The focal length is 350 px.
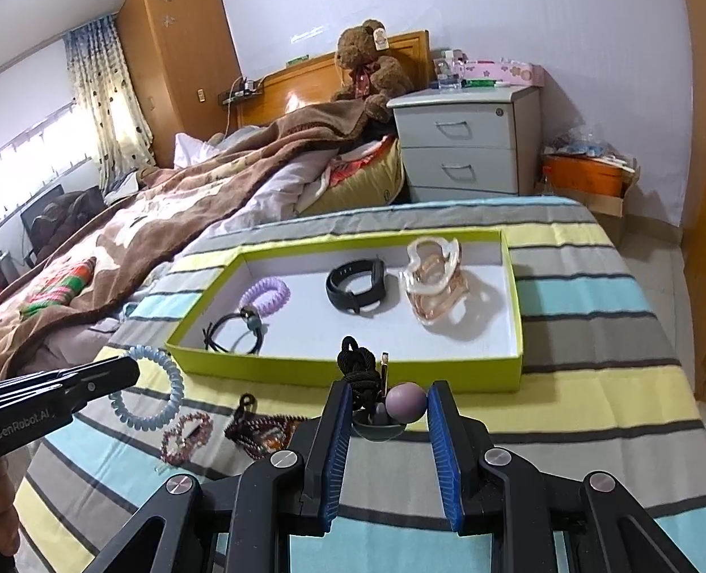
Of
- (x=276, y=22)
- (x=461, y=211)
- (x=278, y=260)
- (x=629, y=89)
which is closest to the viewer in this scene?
(x=278, y=260)

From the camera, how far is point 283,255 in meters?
0.37

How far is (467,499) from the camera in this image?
0.207 ft

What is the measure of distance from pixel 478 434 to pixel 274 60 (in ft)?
7.61

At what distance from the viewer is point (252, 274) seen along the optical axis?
1.281 ft

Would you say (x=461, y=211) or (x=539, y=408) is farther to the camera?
(x=461, y=211)

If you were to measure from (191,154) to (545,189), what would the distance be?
190.3 centimetres

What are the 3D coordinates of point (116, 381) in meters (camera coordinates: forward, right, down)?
(0.168, -0.143, 0.053)

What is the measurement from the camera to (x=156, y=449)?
0.22 meters

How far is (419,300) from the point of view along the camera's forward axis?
0.25 metres

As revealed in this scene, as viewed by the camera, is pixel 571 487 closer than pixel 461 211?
Yes

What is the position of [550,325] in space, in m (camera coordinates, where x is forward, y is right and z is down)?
(0.225, 0.144, 0.028)

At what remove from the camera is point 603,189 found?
0.92 metres

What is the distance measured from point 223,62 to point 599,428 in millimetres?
2635

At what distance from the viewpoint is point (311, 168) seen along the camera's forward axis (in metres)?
0.98

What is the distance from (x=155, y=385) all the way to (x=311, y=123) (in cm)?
110.5

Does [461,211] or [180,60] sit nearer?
[461,211]

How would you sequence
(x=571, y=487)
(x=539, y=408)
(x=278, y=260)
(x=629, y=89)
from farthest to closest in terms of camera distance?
(x=629, y=89)
(x=278, y=260)
(x=539, y=408)
(x=571, y=487)

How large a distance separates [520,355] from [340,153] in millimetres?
1067

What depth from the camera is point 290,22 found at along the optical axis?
157.2cm

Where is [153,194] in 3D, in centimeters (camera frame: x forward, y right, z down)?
(155.6, -104.2, -48.2)

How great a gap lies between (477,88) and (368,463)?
1198 millimetres

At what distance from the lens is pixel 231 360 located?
24.3 centimetres
